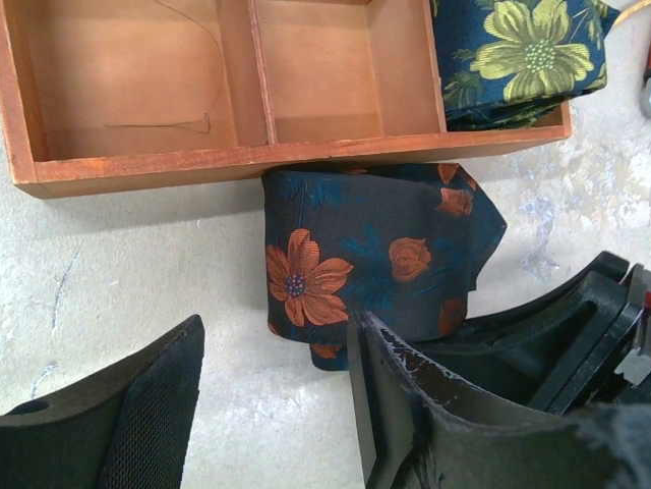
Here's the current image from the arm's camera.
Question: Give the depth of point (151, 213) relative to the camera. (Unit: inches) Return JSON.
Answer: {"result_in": 7.6}

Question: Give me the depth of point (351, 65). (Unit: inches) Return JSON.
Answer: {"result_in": 9.3}

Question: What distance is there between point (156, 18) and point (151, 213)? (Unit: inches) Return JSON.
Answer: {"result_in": 3.5}

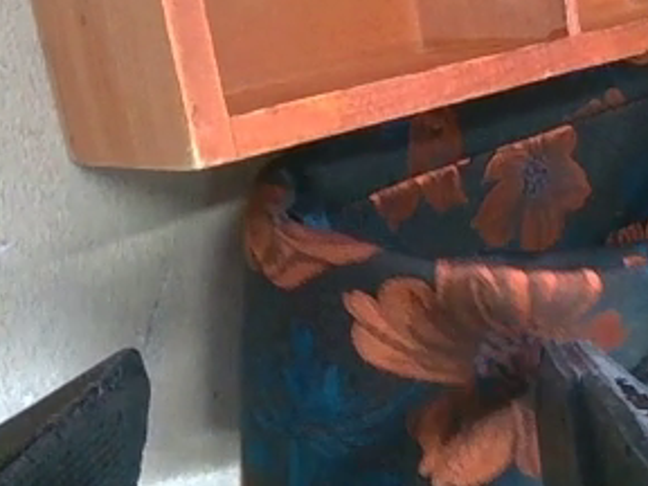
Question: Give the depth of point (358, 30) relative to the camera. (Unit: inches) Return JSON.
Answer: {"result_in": 8.5}

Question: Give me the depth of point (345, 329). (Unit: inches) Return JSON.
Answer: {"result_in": 6.5}

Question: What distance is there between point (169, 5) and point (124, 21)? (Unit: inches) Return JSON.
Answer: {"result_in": 0.5}

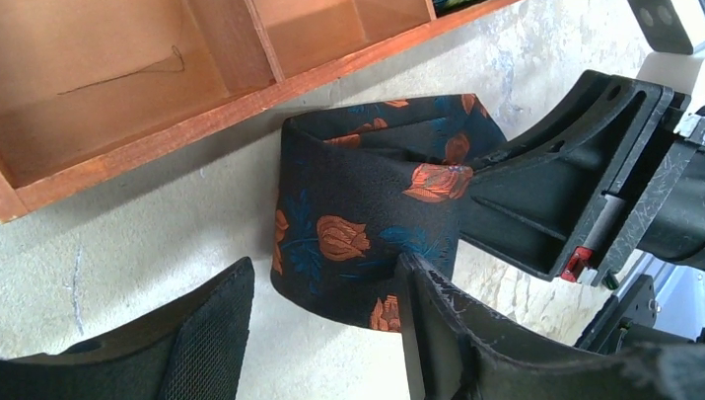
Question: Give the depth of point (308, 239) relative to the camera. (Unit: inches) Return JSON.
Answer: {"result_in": 6.8}

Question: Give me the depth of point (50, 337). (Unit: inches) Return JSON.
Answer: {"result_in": 6.0}

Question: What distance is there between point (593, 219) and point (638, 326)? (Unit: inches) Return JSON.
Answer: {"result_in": 12.8}

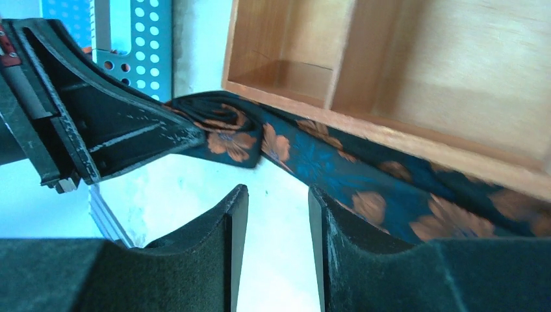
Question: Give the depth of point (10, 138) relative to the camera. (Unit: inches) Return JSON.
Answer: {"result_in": 6.3}

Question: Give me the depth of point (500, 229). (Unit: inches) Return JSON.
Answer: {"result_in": 4.8}

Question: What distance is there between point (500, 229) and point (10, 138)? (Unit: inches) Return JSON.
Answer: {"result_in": 10.2}

